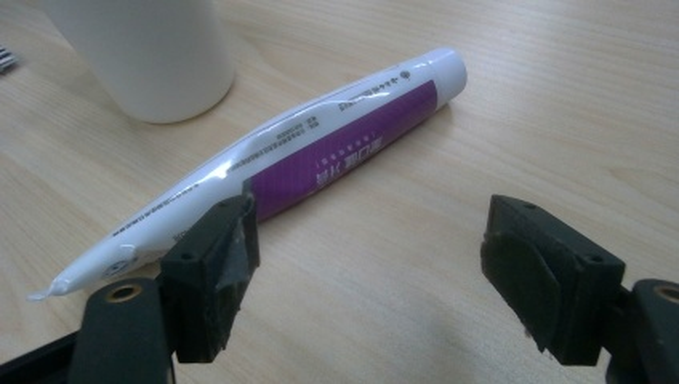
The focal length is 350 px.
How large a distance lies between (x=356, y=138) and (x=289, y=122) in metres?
0.03

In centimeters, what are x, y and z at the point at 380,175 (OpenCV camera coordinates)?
(2.0, -0.8, 16.8)

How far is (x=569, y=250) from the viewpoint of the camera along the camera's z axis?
66 mm

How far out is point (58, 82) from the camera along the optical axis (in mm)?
230

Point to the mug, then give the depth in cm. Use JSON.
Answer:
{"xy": [151, 55], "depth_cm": 16.4}

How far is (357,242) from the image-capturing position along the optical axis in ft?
0.49

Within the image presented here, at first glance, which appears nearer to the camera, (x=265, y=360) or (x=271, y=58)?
(x=265, y=360)

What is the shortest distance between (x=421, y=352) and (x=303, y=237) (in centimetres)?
6.5

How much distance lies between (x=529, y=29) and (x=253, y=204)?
0.757 feet

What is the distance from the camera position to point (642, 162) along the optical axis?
0.16 meters

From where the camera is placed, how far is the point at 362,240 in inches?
5.86

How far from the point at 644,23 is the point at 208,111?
0.28 meters

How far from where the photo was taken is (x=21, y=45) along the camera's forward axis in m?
0.26

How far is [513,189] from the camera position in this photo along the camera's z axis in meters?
0.16

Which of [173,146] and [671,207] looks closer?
[671,207]

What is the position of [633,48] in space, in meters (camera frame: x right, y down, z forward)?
(0.180, -0.088, 0.212)

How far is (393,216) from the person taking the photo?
0.508ft

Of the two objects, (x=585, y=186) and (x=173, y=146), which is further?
(x=173, y=146)
